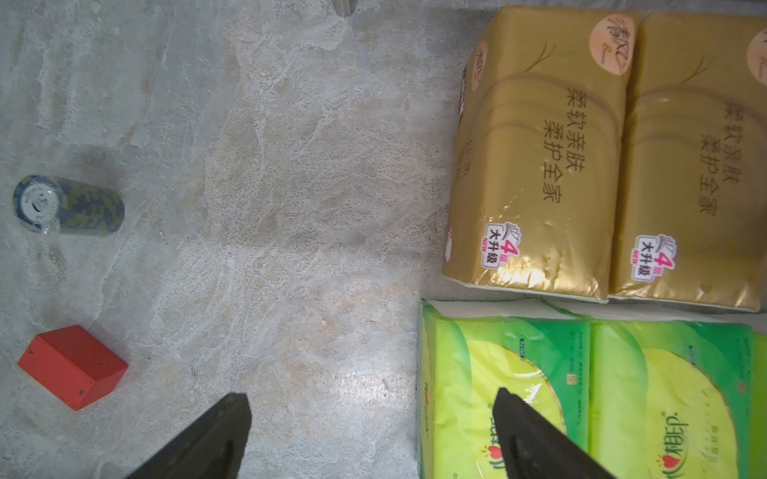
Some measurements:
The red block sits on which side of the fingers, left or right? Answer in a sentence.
The red block lies to the gripper's left.
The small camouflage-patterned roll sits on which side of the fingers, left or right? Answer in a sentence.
The small camouflage-patterned roll lies to the gripper's left.
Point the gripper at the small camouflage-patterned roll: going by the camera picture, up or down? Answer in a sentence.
Going by the hand-eye camera, the hand must shift toward the small camouflage-patterned roll up.
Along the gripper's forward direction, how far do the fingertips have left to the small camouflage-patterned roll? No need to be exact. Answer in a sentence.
The gripper's remaining advance to be level with the small camouflage-patterned roll is 115 mm.
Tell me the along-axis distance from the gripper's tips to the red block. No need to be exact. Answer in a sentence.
The approach-axis offset between the TCP and the red block is 82 mm.
